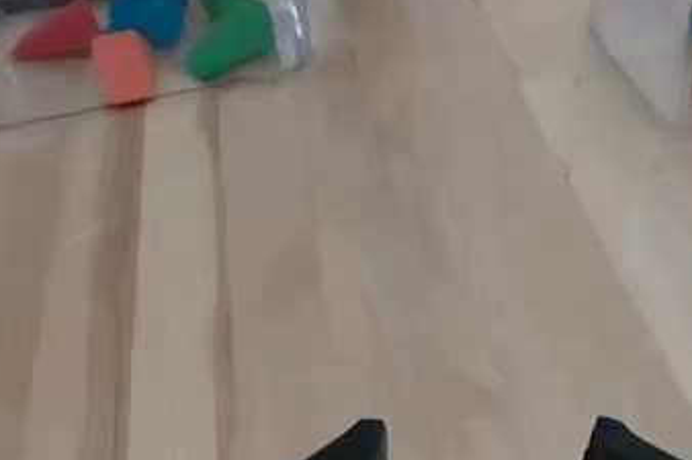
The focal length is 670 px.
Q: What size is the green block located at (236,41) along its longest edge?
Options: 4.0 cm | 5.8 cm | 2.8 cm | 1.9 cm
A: 5.8 cm
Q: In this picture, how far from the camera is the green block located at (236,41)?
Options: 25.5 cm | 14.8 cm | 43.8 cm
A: 43.8 cm
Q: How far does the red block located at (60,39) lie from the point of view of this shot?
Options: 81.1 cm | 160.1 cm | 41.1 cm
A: 41.1 cm
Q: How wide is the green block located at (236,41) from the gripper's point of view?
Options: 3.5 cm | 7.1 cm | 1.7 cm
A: 3.5 cm
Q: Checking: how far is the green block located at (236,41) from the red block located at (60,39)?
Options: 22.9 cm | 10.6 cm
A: 10.6 cm
